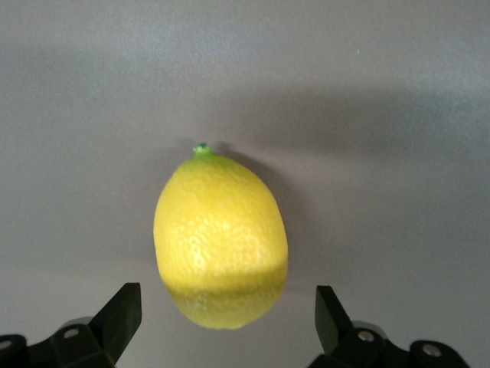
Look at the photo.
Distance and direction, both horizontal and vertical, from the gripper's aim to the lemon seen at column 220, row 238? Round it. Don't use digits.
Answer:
Zero centimetres left, four centimetres up.
